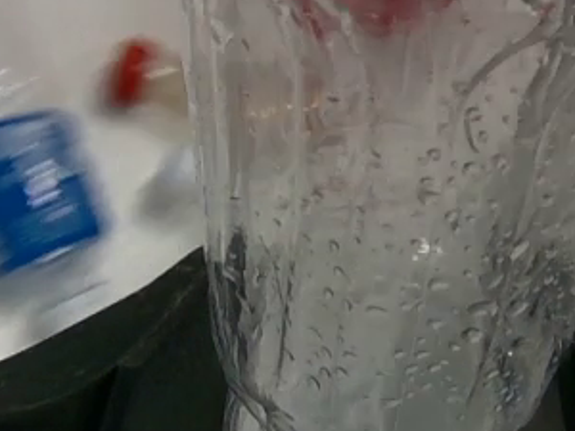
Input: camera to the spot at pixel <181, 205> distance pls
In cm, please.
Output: 47.6 centimetres
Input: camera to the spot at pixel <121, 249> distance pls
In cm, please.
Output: 45.1 centimetres
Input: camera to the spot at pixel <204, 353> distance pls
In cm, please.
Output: 11.8 centimetres
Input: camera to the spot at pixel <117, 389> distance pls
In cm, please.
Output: 8.4 centimetres
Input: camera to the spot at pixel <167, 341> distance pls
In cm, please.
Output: 10.0 centimetres
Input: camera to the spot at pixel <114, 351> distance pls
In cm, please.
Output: 9.1 centimetres
